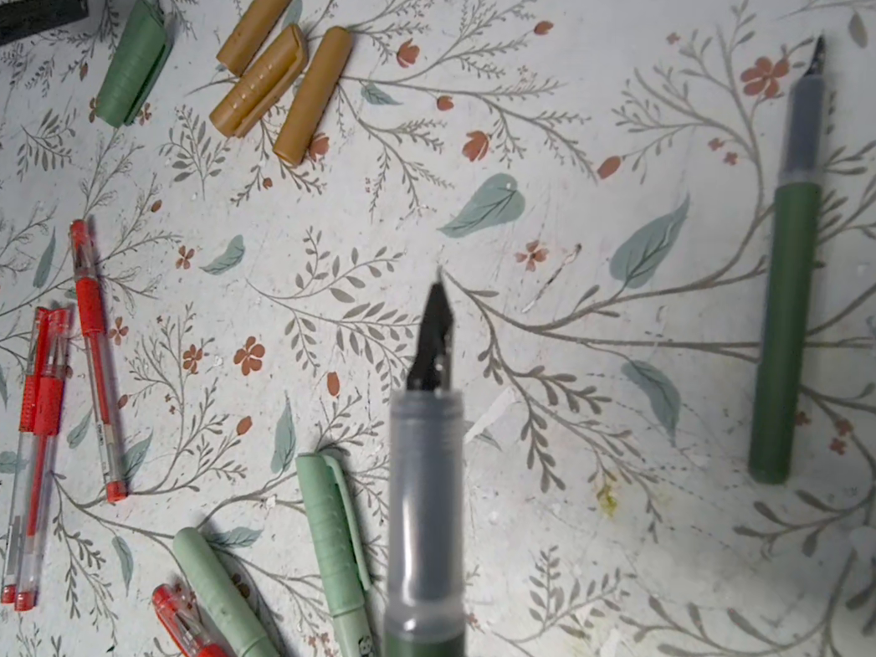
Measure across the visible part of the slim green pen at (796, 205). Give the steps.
Physical size ~ 12.1 cm
Edge pixels: (768, 483), (812, 55)
Apparent size = sqrt((812 - 768)**2 + (483 - 55)**2) = 430 px
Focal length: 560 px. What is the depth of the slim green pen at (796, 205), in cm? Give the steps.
Distance from the camera = focal length * physical size / apparent size = 560 * 12.1 / 430 = 15.8 cm
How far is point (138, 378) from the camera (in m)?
0.284
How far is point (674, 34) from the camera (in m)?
0.191
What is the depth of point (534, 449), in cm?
19.2
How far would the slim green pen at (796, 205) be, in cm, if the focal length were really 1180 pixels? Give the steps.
Distance from the camera = focal length * physical size / apparent size = 1180 * 12.1 / 430 = 33.2 cm
